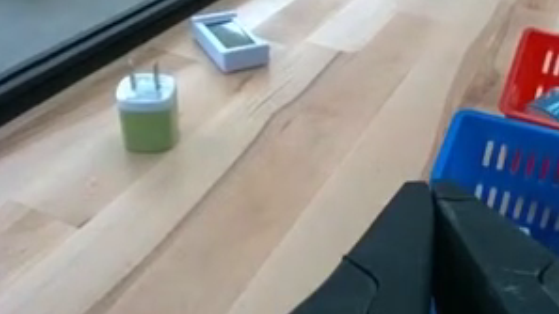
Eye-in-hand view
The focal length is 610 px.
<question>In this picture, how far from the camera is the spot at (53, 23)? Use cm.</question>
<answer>229.1</answer>
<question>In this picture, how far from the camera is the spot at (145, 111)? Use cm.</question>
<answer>34.0</answer>
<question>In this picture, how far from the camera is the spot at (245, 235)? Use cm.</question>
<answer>30.6</answer>
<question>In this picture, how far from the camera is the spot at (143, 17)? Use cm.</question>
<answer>45.8</answer>
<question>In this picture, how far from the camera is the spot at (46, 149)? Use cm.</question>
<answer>35.9</answer>
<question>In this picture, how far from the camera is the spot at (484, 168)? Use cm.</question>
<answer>29.2</answer>
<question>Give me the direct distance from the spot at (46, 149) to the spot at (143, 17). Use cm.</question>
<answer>14.2</answer>
